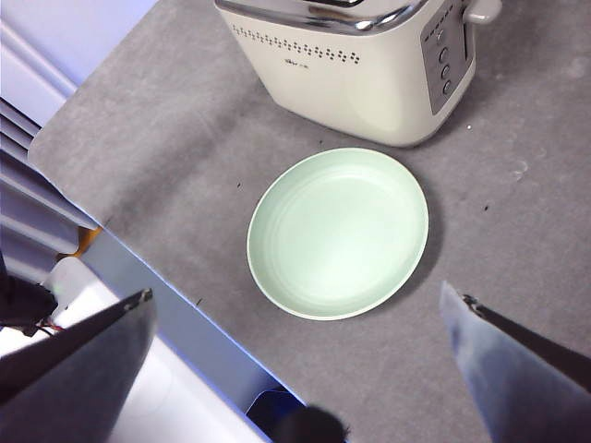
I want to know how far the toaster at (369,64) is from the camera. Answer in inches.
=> 14.2 inches
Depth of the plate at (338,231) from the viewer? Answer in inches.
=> 17.9 inches
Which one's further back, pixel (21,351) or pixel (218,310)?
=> pixel (218,310)
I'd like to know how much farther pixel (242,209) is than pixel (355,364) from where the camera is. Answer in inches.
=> 5.4 inches
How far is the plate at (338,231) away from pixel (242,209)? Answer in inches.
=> 5.5 inches
